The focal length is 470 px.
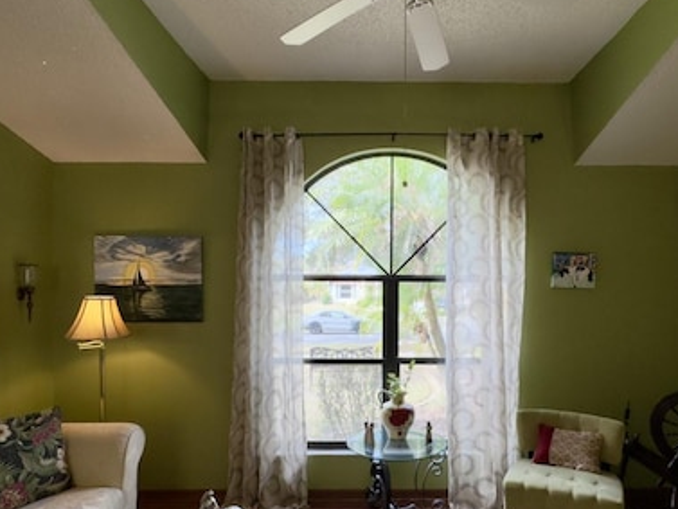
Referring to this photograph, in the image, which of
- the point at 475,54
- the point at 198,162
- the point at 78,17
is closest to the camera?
the point at 78,17

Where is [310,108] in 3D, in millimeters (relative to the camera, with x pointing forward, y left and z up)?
(3556, 179, 1039)

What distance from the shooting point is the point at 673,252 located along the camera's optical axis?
3.25 metres

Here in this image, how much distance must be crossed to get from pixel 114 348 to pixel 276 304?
1.25 m

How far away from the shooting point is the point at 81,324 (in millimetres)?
3131

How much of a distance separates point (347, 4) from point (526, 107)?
202 cm

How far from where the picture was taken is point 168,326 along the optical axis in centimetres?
354

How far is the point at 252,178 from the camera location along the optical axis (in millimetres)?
3441

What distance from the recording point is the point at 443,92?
3465mm

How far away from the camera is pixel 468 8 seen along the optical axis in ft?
8.45

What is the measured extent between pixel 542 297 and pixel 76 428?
307 centimetres

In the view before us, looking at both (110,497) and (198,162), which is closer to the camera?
(110,497)

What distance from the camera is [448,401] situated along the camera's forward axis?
3.10 metres

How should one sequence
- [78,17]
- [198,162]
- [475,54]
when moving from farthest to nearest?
[198,162] → [475,54] → [78,17]

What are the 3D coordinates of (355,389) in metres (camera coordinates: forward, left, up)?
(3.48, -0.14, -1.03)

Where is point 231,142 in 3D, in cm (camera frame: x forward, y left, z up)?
(360, 75, 79)

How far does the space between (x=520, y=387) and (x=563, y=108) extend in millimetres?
2061

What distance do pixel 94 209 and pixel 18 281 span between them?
0.68 metres

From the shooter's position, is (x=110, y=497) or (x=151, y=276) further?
(x=151, y=276)

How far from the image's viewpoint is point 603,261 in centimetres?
327

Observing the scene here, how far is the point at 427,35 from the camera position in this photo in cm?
201

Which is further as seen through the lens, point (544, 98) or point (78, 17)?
point (544, 98)

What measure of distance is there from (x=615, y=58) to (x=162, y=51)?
2.67 m
